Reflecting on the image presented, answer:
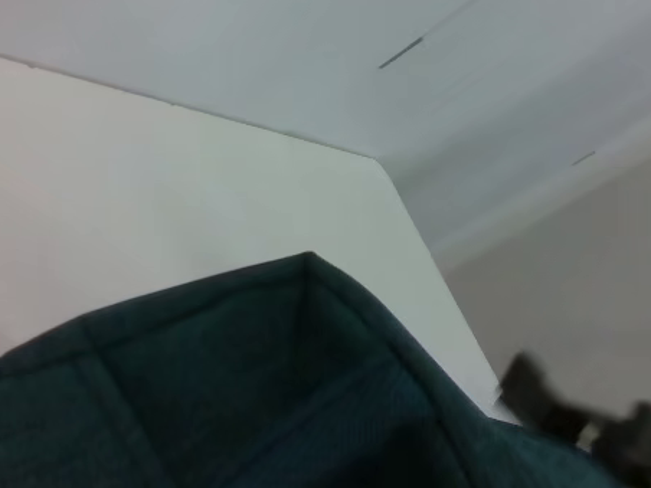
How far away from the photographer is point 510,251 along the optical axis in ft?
5.313

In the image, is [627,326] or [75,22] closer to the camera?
[75,22]

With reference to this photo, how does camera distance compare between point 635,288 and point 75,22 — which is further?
point 635,288

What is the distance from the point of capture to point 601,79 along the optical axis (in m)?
1.011

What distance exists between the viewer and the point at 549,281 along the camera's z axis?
1.596 metres

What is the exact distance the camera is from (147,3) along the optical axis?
0.499m

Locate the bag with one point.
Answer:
[239,444]

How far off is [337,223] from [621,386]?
985mm

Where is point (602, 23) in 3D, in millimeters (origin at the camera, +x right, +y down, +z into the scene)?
(269, -214, 849)

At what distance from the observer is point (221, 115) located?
682mm

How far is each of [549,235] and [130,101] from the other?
1141 mm

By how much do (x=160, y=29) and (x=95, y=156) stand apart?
0.087 meters

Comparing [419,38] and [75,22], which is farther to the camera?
[419,38]

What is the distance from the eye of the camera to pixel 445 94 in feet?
2.777

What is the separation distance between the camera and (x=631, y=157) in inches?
57.41

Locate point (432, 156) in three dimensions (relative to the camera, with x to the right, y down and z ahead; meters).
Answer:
(0.125, -0.102, 1.015)

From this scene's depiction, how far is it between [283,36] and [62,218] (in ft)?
0.725

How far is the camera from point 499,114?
97.4cm
